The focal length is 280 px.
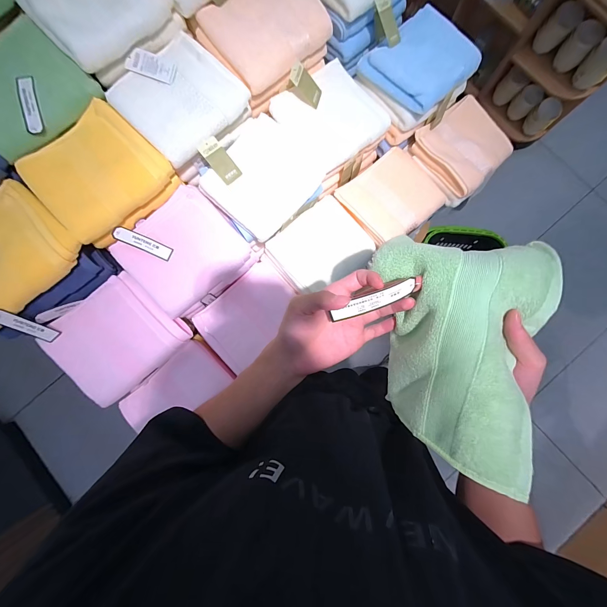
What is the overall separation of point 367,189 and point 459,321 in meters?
0.425

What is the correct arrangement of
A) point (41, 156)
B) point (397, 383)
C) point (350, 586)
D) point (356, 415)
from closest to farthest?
point (350, 586)
point (397, 383)
point (356, 415)
point (41, 156)

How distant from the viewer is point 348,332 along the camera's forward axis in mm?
331

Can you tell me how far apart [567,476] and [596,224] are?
4.468 feet

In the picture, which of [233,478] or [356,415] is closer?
[233,478]

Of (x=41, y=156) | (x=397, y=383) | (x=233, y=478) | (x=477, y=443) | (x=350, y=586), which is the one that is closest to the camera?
(x=350, y=586)

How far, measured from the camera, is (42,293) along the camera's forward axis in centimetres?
47.2

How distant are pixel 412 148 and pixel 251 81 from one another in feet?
1.165

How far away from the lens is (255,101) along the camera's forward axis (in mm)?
518

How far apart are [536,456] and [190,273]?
1989 millimetres

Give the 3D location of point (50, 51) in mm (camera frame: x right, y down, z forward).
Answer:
(-419, -417, 457)

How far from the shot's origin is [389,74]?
52.2 cm

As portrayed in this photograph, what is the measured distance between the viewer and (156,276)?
499 mm

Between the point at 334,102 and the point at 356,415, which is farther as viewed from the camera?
the point at 334,102

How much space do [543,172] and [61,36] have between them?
2254 millimetres

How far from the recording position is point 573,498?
1.441 meters

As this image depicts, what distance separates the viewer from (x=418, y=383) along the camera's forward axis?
0.998 ft

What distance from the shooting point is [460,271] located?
0.276m

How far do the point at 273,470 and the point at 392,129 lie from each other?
650 millimetres

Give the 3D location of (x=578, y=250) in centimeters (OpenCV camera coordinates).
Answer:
(155.6, -29.8, 156.1)

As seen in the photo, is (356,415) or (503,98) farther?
(503,98)

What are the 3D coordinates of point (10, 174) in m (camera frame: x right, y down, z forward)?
(-0.501, -0.220, 0.470)

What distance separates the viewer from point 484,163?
593 millimetres
